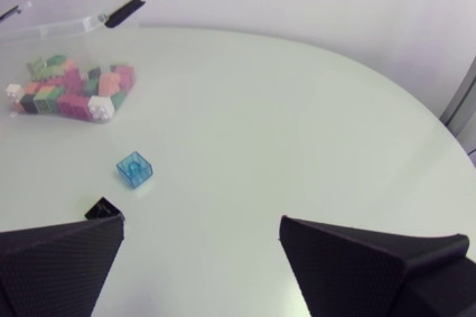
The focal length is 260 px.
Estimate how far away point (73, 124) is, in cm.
37.4
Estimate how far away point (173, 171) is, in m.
0.321
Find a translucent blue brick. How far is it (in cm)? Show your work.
Location: (133, 166)
Edges: (125, 177), (146, 160)
Apparent span = √((146 - 125)² + (177 - 160)²) = 27 px
Physical span ≈ 3.3 cm
Depth = focal length × physical span / apparent span = 260 × 3.3 / 27 = 31.8 cm
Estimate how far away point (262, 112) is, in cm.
39.7
